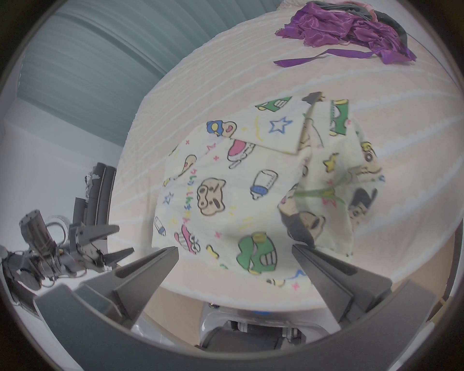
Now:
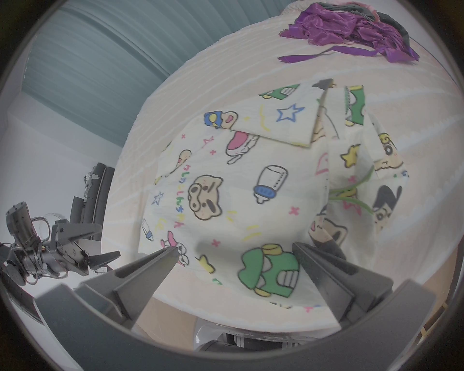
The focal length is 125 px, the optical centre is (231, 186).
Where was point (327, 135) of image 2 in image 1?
[312, 144]
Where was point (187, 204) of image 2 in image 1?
[196, 203]
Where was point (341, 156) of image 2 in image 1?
[324, 162]
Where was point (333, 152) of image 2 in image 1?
[316, 158]
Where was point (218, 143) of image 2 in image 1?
[220, 150]
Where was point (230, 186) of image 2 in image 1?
[232, 186]
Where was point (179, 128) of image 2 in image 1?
[181, 131]
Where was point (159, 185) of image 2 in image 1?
[168, 186]
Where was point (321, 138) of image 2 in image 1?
[306, 147]
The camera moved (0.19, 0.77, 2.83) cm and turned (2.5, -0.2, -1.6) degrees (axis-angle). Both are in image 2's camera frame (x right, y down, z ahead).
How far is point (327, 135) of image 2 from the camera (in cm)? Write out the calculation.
In image 1: (312, 144)
Lens distortion: too large to triangulate
Depth ≈ 9.2 cm
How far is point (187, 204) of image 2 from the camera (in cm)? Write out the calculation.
In image 1: (196, 203)
Lens distortion: small
With the camera's turn undone = (196, 203) rotated by (-2.5, 0.2, 1.6) degrees = (196, 208)
Disparity in x = 196 - 187 = 9 px, too small to triangulate
Depth ≈ 12.9 cm
